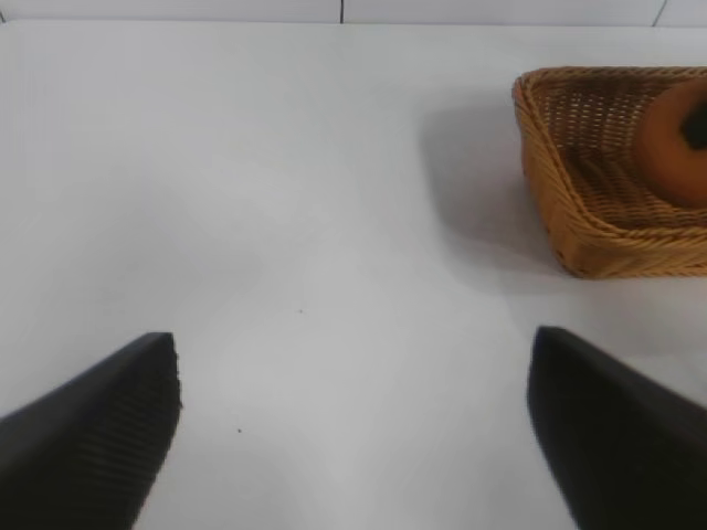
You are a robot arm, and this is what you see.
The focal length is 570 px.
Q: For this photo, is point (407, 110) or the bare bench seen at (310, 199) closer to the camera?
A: bare bench seen at (310, 199)
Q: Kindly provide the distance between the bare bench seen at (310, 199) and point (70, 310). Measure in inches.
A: 8.2
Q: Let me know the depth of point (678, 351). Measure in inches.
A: 16.6
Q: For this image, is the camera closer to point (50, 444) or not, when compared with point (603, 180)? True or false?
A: True.
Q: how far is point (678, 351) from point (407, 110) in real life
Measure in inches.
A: 13.0
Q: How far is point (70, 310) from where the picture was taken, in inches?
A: 16.4
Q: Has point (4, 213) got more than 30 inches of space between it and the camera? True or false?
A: False.
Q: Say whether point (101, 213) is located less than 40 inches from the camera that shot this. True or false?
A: True.
